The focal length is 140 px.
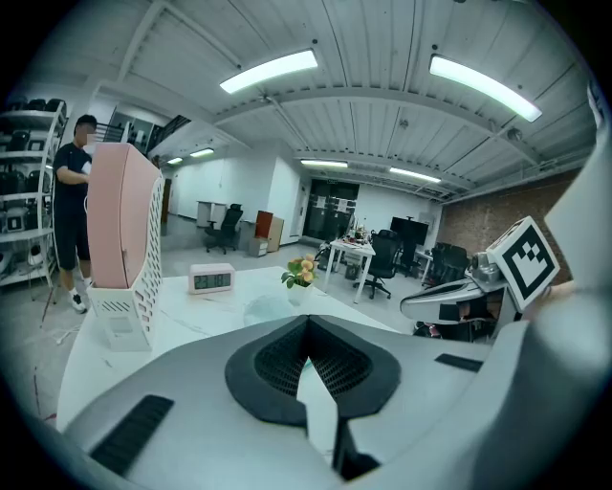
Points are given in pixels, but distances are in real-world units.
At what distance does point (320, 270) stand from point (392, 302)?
4.791 feet

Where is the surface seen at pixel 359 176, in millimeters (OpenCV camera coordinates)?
(1651, -2115, 4101)

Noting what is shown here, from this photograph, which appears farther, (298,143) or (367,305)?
(298,143)

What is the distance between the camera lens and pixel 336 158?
3.208 m

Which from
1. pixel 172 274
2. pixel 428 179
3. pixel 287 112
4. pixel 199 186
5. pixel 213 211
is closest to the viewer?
pixel 172 274

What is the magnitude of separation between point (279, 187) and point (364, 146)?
87.15 inches

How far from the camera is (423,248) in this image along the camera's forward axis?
3.721 meters

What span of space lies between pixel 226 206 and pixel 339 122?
318.6 centimetres

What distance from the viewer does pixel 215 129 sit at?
7.647 ft

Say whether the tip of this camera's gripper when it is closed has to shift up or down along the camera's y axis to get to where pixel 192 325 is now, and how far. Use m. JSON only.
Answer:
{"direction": "down", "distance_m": 0.122}

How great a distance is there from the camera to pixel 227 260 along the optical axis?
238.3 cm

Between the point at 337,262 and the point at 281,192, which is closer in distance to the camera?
the point at 337,262

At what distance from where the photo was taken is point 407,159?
101.40 inches

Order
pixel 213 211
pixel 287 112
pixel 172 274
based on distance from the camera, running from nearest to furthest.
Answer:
pixel 172 274 → pixel 287 112 → pixel 213 211

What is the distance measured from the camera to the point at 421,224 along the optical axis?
352.6 cm

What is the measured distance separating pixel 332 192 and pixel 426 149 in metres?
3.010

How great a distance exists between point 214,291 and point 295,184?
4.186 metres

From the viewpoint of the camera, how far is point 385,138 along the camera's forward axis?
2.167m

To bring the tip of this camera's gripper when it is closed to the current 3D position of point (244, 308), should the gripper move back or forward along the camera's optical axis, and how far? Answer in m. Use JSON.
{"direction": "forward", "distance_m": 0.236}

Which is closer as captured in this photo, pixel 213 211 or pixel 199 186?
pixel 213 211

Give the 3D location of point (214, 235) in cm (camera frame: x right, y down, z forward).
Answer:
(-192.4, -17.8, 273.8)

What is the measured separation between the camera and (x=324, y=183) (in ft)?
15.345

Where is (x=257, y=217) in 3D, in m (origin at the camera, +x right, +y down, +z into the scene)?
(-1.142, -0.629, 3.274)

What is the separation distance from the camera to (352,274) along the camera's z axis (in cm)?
274.8

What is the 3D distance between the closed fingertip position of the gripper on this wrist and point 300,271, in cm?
29.5

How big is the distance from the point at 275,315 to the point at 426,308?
269mm

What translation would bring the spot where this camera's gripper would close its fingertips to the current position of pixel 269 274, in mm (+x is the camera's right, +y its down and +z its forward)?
(-164, 73, 481)
